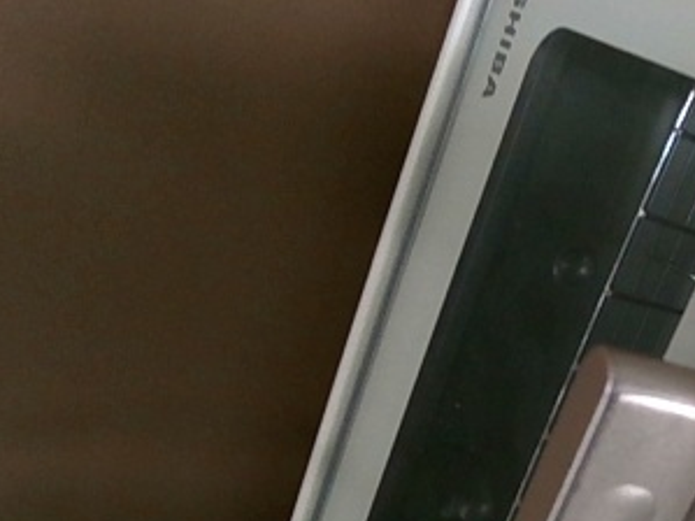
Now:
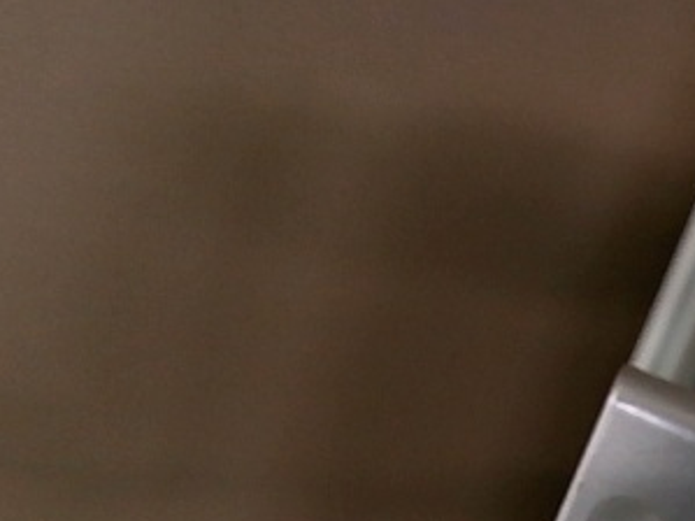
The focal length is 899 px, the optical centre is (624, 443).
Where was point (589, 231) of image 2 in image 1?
[319, 94]
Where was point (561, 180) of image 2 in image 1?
[276, 31]
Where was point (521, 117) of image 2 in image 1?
out of view
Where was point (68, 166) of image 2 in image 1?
out of view
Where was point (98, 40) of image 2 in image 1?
out of view
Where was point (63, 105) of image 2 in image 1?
out of view
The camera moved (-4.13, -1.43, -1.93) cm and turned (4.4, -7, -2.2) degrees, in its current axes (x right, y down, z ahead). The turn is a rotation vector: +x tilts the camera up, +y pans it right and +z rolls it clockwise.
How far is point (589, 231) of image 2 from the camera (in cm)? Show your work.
Match in image 1: (319, 94)
Lens distortion: small
Corrected for the turn = (319, 94) rotated by (-4.4, 7, 2.2) degrees = (455, 172)
Shift in x = 455 - 589 = -134 px
Pixels from centre = 455 - 624 = -169 px
Depth = (focal length * move right - pixels from centre * move ahead) / shift = (899 * (-4.13) - (-169) * (-1.93)) / (-134) = (-3712.87 - 326.17) / (-134) = -4039.04 / (-134) = 30.1 cm
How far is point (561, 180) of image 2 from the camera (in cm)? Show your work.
Match in image 1: (276, 31)
Lens distortion: small
Corrected for the turn = (276, 31) rotated by (-4.4, 7, 2.2) degrees = (419, 115)
Shift in x = 419 - 561 = -142 px
Pixels from centre = 419 - 624 = -205 px
Depth = (focal length * move right - pixels from centre * move ahead) / shift = (899 * (-4.13) - (-205) * (-1.93)) / (-142) = (-3712.87 - 395.65) / (-142) = -4108.52 / (-142) = 28.9 cm
